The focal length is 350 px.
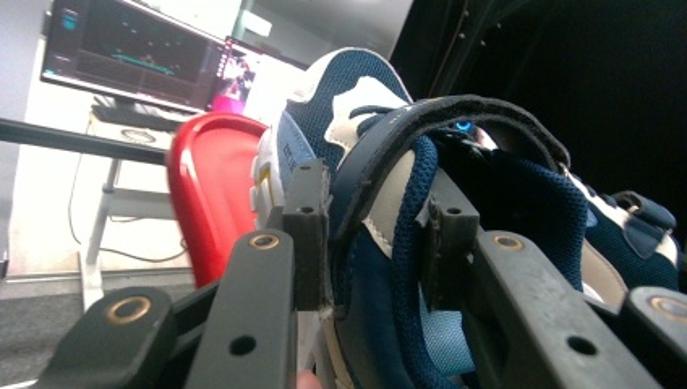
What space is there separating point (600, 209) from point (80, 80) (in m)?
1.543

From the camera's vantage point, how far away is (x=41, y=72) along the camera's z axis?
114.5 centimetres

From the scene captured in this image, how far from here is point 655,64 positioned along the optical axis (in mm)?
1052

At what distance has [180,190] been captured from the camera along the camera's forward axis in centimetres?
22.5

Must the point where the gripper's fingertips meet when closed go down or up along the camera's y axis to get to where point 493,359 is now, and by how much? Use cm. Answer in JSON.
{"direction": "down", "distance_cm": 3.0}

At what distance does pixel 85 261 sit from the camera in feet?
5.074

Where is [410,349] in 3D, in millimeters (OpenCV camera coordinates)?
(16, 37, 83)

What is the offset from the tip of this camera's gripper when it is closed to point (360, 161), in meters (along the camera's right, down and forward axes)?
(-0.005, -0.011, -0.020)

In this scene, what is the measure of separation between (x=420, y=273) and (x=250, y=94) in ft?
5.882

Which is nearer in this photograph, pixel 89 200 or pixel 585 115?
pixel 585 115

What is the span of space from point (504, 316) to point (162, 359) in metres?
0.058

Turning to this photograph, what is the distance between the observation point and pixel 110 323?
5.5 cm

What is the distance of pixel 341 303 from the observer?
9.0 centimetres

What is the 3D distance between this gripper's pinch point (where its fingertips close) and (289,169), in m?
0.039

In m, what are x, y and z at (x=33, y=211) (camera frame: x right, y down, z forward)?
(-1.526, 0.083, 1.715)

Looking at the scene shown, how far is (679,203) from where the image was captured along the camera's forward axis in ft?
3.287

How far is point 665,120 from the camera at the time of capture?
1035 mm

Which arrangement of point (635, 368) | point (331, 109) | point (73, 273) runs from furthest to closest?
point (73, 273)
point (331, 109)
point (635, 368)

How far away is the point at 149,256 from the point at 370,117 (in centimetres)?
198.0

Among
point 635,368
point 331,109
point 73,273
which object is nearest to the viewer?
point 635,368

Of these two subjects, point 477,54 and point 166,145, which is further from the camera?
point 477,54

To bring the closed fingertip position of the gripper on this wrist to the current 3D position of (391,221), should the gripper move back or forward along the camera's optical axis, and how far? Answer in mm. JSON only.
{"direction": "back", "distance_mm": 24}

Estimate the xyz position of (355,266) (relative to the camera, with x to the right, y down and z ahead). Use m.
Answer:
(0.003, 0.018, 0.089)

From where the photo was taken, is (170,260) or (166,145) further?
(170,260)

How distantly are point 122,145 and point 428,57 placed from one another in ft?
3.821

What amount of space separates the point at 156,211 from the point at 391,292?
182.2 centimetres

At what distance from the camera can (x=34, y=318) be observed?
124.7 cm
